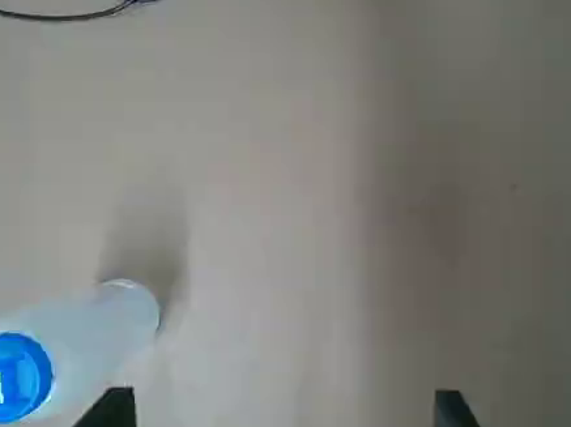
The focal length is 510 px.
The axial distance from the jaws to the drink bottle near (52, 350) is 21.1 centimetres.
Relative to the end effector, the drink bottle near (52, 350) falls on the left.
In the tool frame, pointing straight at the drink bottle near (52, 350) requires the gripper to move down.
